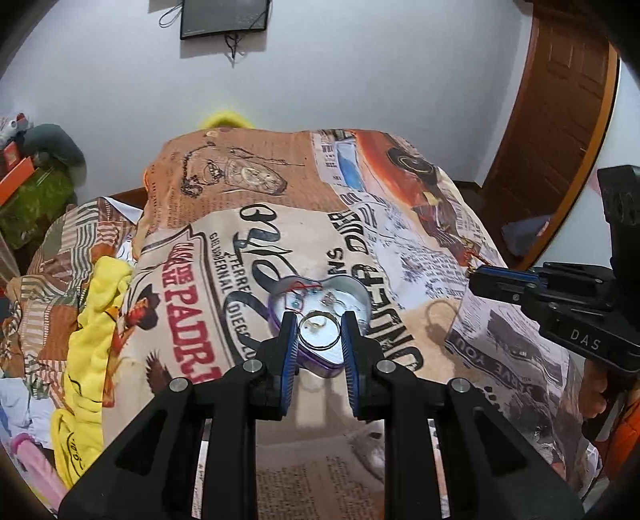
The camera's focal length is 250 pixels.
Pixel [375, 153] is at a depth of 633 millimetres.
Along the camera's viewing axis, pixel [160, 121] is 922 millimetres out.
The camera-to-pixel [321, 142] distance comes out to 662 millimetres.
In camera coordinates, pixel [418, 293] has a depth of 274 millimetres.
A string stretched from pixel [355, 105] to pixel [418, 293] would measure 1301 millimetres.
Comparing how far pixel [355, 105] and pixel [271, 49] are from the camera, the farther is pixel [355, 105].
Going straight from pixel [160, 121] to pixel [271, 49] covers 667 millimetres.
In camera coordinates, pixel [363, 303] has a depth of 247 millimetres.
